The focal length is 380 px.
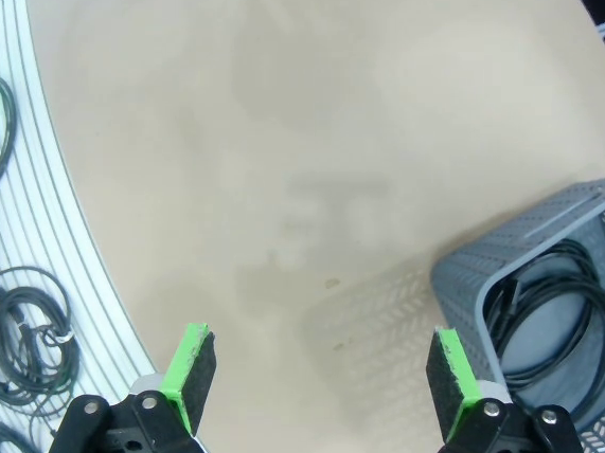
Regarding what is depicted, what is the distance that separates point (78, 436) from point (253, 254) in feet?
0.868

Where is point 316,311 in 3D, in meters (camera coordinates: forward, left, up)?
(0.333, -0.012, -0.075)

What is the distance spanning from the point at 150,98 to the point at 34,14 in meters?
0.226

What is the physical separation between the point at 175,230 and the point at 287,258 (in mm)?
104

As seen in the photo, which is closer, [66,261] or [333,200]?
[333,200]

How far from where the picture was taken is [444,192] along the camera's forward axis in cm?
32.5

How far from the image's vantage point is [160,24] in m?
0.326

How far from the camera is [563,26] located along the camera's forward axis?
31.1 centimetres

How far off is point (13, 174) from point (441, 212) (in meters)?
0.610

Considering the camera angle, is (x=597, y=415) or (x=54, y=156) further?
(x=54, y=156)

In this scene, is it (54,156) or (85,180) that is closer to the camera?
(85,180)

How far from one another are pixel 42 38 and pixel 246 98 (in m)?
0.267

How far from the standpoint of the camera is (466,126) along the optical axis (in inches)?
12.64

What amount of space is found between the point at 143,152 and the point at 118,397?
15.12 inches

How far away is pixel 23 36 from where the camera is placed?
18.70 inches

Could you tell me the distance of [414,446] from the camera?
1.103ft

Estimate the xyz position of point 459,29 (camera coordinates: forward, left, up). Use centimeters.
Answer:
(31.6, -15.0, 19.1)

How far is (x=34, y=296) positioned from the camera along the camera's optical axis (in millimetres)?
477

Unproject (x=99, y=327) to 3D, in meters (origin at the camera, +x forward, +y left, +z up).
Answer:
(0.489, 0.294, -0.144)

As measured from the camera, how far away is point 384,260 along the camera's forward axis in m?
0.329

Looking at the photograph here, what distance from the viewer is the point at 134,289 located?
33.8cm
